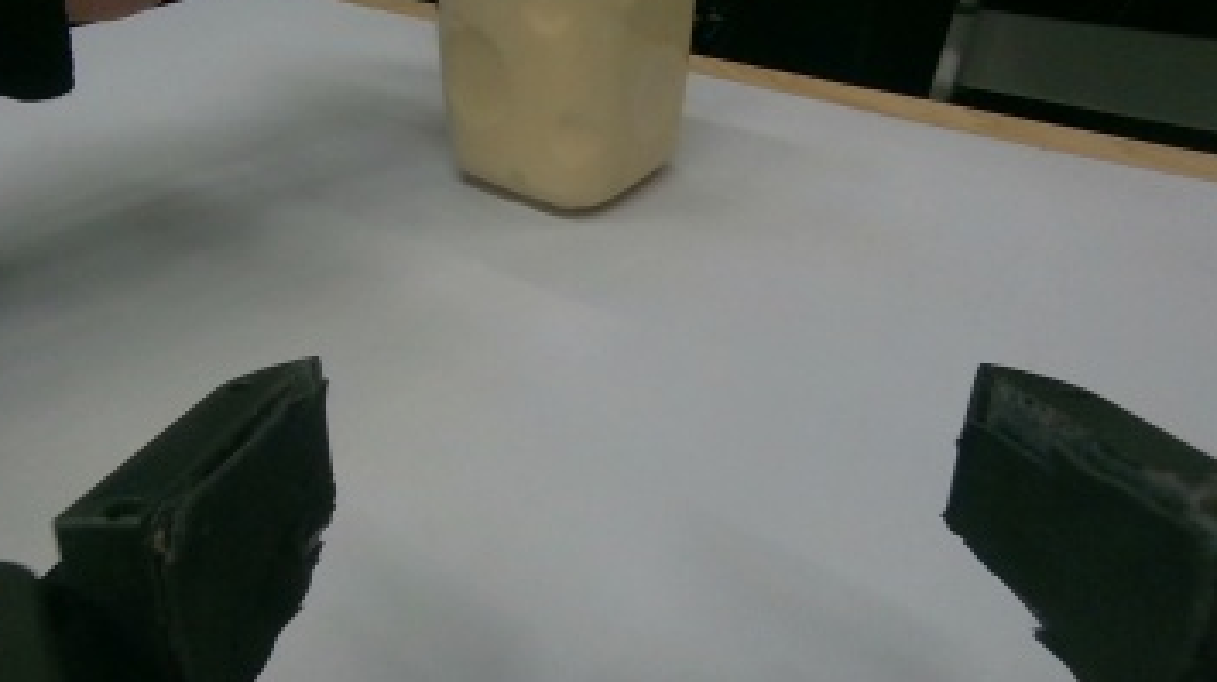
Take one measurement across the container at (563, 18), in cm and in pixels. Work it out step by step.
Real size ≈ 9.7 cm
Edge pixels: (443, 78), (683, 78)
Size in the image = 683 − 443 = 240 px
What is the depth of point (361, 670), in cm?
15.5
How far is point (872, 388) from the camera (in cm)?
22.3
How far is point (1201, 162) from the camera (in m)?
0.379
